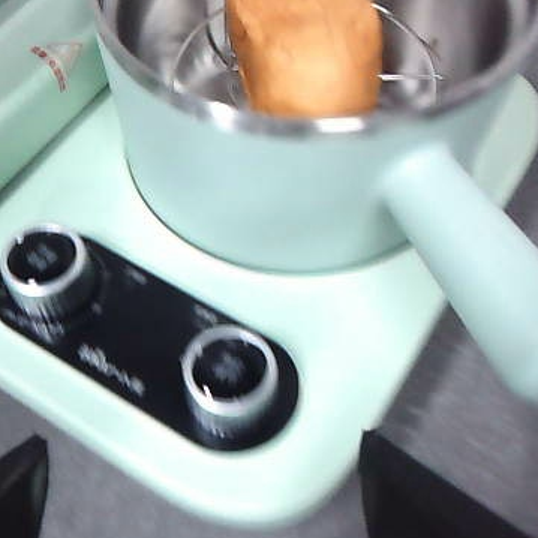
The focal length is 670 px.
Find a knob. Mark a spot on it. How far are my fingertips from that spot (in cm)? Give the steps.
Where the fingertips would meet: pixel (207, 456), depth ≈ 12.3 cm
Knob: pixel (48, 273), depth ≈ 25.7 cm
Ahead = object depth - fingertip depth = 25.7 - 12.3 = 13.4 cm
Right of the fingertips ≈ -5.9 cm
Down from the fingertips ≈ -3.8 cm
Straight-line distance = √(ahead² + right² + down²) = √(13.4² + (-5.9)² + (-3.8)²) = 15.1 cm
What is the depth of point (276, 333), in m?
0.263
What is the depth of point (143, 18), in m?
0.277
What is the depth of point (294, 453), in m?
0.239
